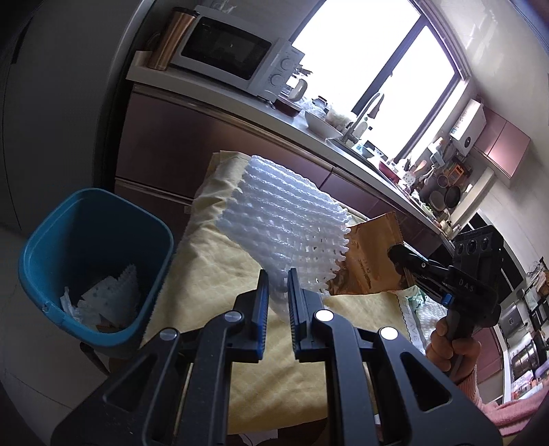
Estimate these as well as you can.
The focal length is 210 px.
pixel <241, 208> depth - 10.8 cm
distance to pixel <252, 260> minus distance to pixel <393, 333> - 17.4 cm
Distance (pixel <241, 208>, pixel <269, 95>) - 73.6 cm
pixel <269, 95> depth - 68.3 cm
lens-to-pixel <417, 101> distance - 125.6 cm
